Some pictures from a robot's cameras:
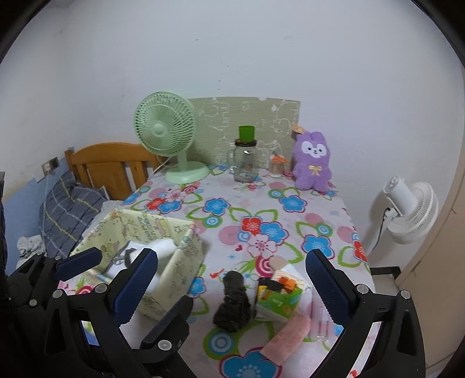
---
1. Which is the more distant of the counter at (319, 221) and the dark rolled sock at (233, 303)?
The counter.
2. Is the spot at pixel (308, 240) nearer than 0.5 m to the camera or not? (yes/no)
Yes.
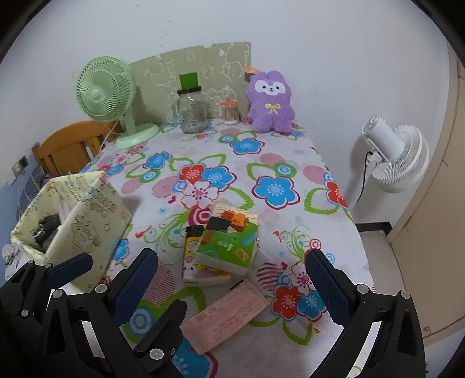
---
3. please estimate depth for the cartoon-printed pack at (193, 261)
Approximately 0.187 m.
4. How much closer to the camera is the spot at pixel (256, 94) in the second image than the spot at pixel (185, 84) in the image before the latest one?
0.142 m.
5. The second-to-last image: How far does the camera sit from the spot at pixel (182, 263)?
Approximately 0.246 m.
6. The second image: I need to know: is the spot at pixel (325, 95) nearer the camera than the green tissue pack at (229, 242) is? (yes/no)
No.
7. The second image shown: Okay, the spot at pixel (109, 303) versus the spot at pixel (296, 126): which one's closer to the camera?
The spot at pixel (109, 303).
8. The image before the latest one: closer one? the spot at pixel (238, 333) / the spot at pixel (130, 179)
The spot at pixel (238, 333).
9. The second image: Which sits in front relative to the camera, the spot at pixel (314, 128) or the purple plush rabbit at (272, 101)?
The purple plush rabbit at (272, 101).
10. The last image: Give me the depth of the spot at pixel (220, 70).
Approximately 0.490 m.
